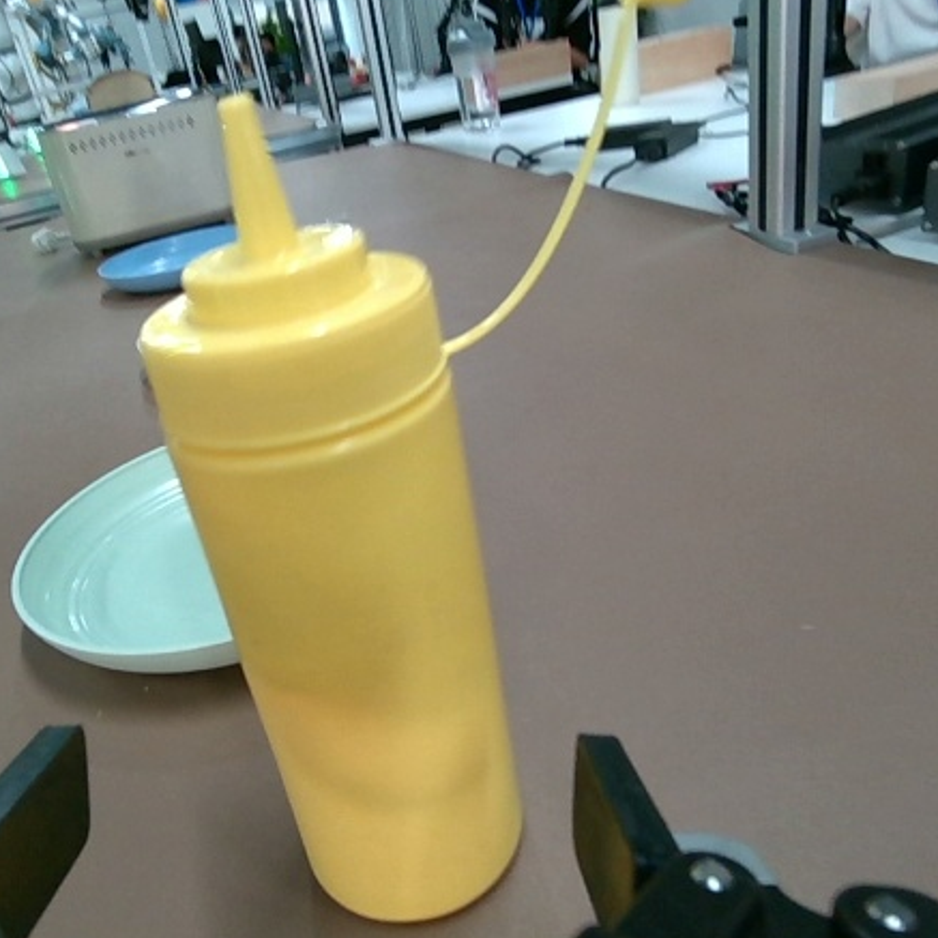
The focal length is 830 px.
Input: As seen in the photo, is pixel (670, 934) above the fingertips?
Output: No.
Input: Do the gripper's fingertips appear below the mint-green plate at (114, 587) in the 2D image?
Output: Yes.
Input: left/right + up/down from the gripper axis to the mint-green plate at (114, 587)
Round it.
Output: Move 11 centimeters to the left and 3 centimeters down.
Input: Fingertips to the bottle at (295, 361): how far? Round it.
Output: roughly 8 centimeters
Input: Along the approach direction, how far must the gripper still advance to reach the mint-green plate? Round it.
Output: Around 21 centimeters forward.
